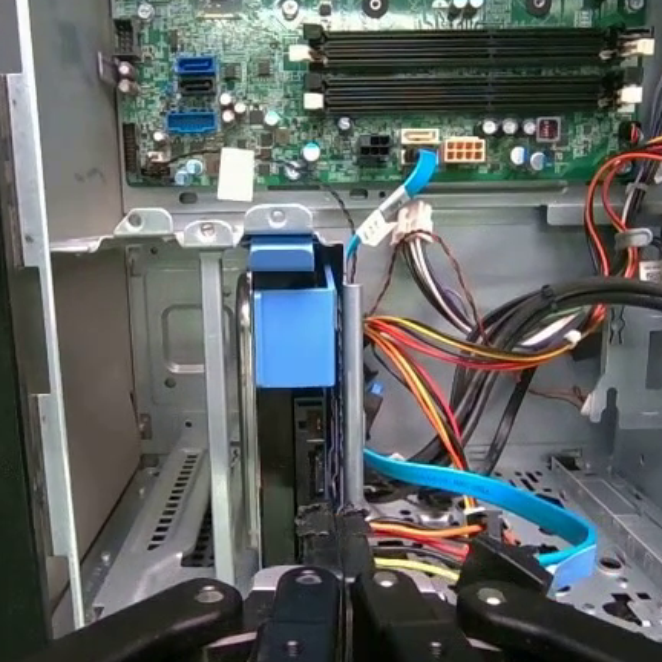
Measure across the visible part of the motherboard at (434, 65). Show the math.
Real size ≈ 23.7 cm
Edges: (115, 65), (641, 65)
Size in pixels = 641 − 115 = 526 px
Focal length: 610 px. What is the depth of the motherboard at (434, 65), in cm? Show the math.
Depth = focal length × real size / size in pixels = 610 × 23.7 / 526 = 27.5 cm
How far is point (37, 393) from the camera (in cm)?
15.3
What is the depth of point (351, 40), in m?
0.277
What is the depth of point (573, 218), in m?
0.300
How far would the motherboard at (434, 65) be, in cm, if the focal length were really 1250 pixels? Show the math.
Depth = focal length × real size / size in pixels = 1250 × 23.7 / 526 = 56.3 cm
